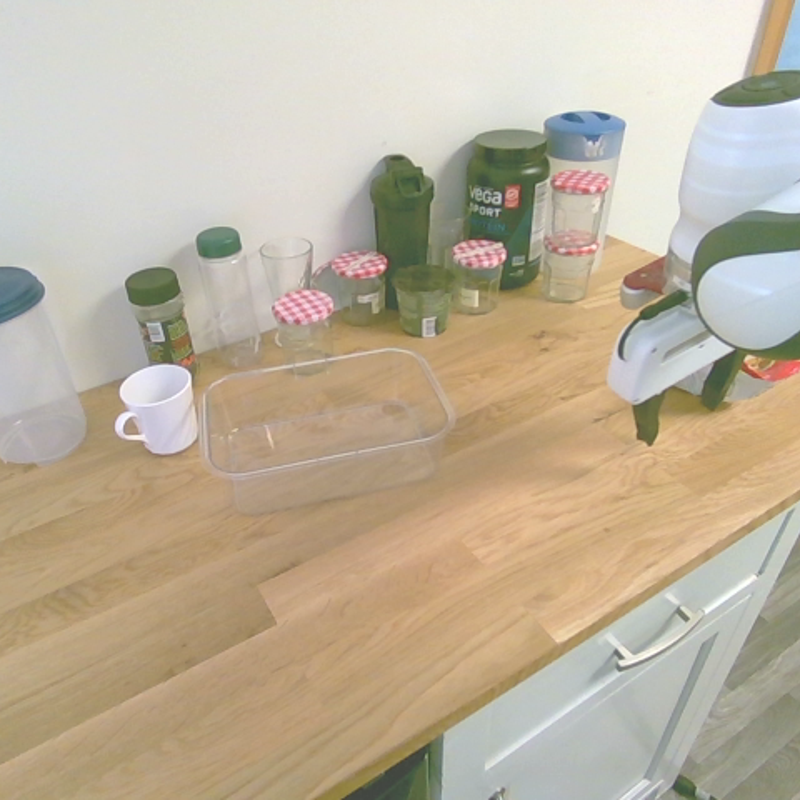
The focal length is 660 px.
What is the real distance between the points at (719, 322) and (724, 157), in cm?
12.6
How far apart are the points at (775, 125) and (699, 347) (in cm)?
19.7
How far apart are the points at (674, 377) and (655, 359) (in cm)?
4.5
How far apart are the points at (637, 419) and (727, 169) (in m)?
0.262
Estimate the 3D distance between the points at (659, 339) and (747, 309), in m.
0.143
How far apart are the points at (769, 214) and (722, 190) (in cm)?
10.1
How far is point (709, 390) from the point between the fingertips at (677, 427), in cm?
4.9
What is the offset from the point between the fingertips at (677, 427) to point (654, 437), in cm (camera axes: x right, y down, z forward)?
-4.0, 0.8, -3.4
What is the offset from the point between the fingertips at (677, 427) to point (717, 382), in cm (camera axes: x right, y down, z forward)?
3.0, -4.6, -2.1
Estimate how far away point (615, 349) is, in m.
0.551
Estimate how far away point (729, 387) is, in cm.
65.3
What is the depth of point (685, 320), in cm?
54.2
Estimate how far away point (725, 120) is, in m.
0.445
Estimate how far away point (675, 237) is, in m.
0.526
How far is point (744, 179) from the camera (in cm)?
45.3
